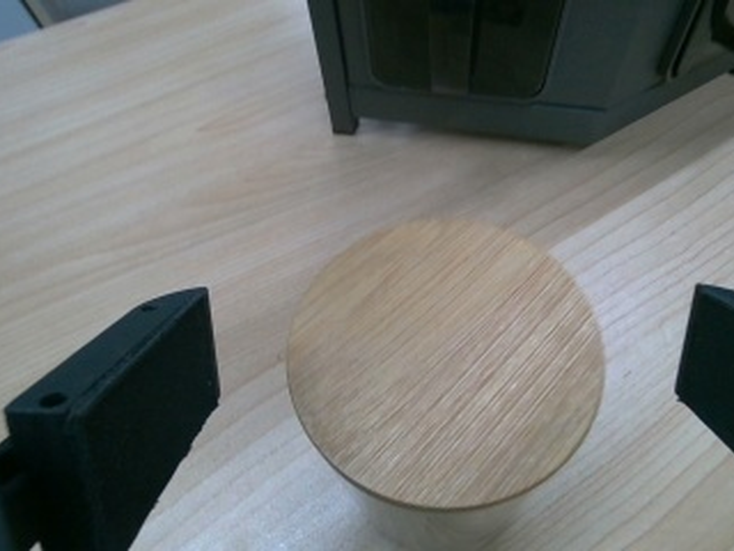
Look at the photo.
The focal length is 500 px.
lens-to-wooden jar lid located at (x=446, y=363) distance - 4 inches
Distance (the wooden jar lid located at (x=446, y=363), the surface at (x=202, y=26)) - 13 inches
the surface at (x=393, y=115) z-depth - 10 inches
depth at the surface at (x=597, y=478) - 6 inches
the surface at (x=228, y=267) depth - 9 inches
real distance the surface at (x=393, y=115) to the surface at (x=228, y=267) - 4 inches
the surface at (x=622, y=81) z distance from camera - 8 inches
